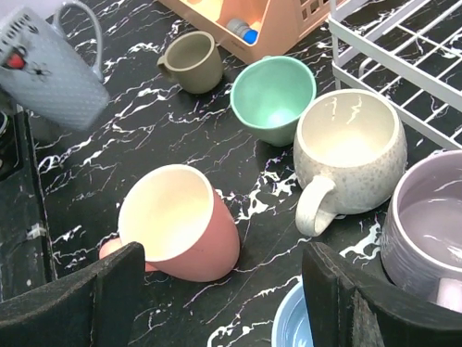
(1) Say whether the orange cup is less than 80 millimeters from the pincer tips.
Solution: no
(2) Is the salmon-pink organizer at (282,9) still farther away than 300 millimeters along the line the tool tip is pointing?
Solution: yes
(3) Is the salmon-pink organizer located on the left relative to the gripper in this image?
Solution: no
